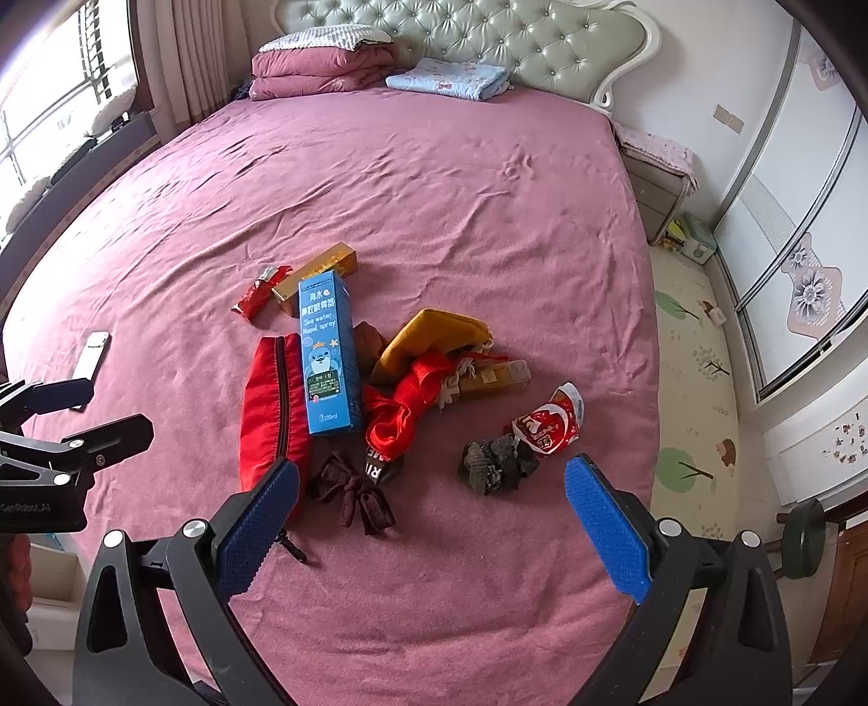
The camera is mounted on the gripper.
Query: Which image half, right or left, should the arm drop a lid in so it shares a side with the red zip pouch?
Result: left
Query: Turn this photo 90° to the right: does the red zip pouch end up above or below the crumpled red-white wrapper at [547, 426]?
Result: above
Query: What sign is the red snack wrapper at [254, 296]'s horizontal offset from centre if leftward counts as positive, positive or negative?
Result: positive
